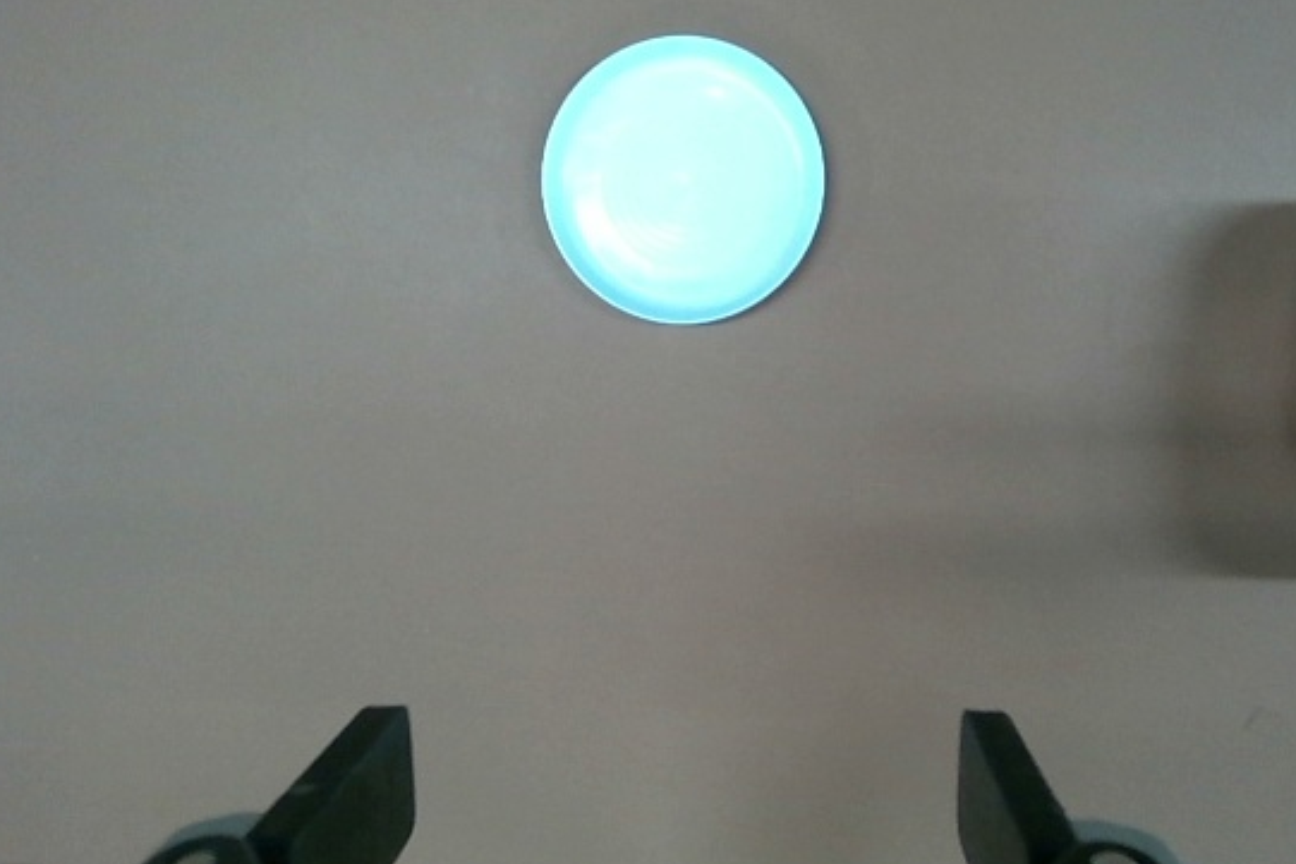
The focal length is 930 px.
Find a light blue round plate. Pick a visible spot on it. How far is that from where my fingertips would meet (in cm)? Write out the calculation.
Where the fingertips would meet: at (684, 763), depth ~ 16.4 cm
Light blue round plate: at (683, 163), depth ~ 61.6 cm
Forward = object depth - fingertip depth = 61.6 - 16.4 = 45.2 cm
Right of the fingertips ~ -2.9 cm
Down from the fingertips ~ -22.7 cm
Straight-line distance = sqrt(forward**2 + right**2 + down**2) = sqrt(45.2**2 + (-2.9)**2 + (-22.7)**2) = 50.7 cm
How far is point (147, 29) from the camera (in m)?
0.622
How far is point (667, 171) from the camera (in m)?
0.617
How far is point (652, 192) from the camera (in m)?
0.619
